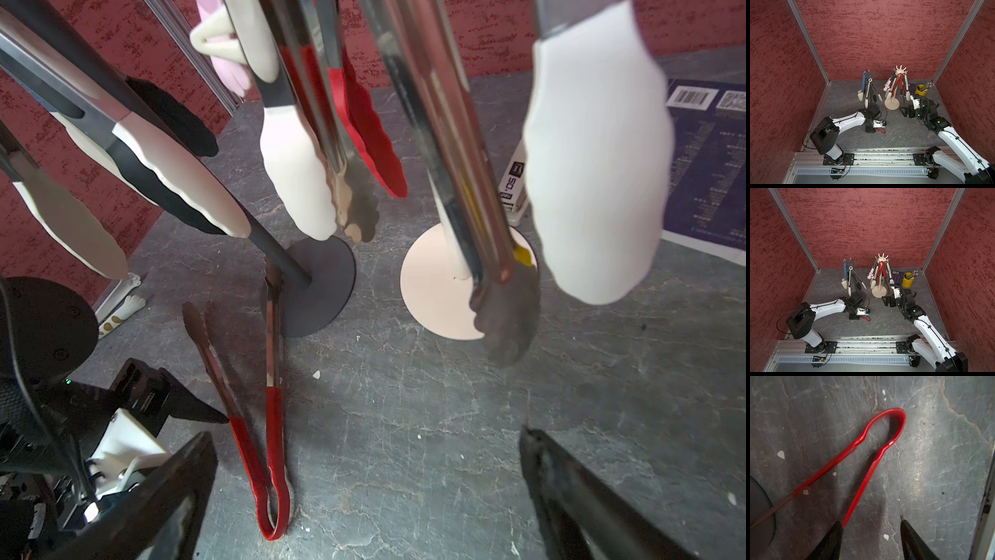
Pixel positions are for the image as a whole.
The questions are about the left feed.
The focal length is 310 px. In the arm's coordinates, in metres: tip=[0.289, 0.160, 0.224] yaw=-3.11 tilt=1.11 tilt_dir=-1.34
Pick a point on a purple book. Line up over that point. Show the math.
Purple book: at (736, 160)
Going straight down, the gripper lands at: (460, 488)
Gap right in the picture ≈ 0.283 m
Gap up in the picture ≈ 0.229 m
Picture right, in the arm's axes = (cos(yaw), sin(yaw)) = (cos(-3.11), sin(-3.11)) = (-1.000, -0.032)
Picture up, in the arm's axes = (-sin(yaw), cos(yaw)) = (0.032, -1.000)
Move = gap right * picture right + gap up * picture up = 0.283 * (-1.000, -0.032) + 0.229 * (0.032, -1.000) = (-0.276, -0.238) m
Goal = tip + move = (0.289, 0.160) + (-0.276, -0.238) = (0.013, -0.078) m
Length of the move = sqrt((-0.276)^2 + (-0.238)^2) = 0.364 m
Lined up before the move (within 0.02 m)? 0.364 >= 0.02, so no
